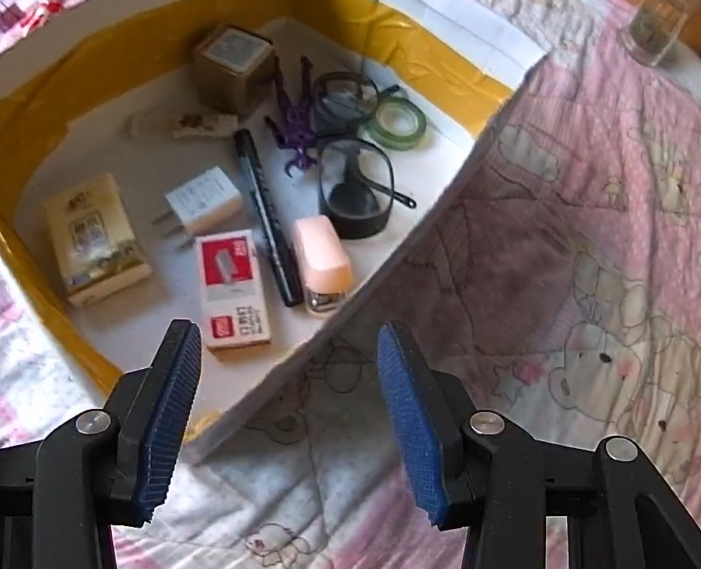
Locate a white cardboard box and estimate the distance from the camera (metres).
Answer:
[136, 8], 0.242 metres

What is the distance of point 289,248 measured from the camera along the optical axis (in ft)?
1.003

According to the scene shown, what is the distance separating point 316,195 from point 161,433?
0.262 metres

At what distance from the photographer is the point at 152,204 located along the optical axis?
0.302m

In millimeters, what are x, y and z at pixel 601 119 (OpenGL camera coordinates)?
(266, 157, -419)

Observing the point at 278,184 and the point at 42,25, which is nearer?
the point at 42,25

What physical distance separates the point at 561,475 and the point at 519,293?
0.267 meters

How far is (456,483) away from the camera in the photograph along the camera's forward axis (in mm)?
76

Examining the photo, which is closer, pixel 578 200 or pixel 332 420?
pixel 332 420

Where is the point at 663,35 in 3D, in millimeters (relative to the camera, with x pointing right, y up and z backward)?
(416, 288, -444)

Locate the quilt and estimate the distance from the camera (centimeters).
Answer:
(634, 315), 34.1 centimeters

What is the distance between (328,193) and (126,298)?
6.01 inches

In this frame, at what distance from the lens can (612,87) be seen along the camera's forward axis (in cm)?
44.5

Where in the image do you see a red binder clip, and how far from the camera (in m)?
[8, 14], 0.334 m

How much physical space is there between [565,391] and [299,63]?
333mm

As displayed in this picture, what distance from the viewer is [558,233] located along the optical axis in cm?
35.6

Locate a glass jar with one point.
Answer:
[666,8]

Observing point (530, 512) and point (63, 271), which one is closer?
point (530, 512)

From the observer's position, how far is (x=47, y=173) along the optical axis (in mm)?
283

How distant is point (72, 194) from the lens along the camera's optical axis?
0.879ft

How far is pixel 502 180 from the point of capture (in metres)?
0.363
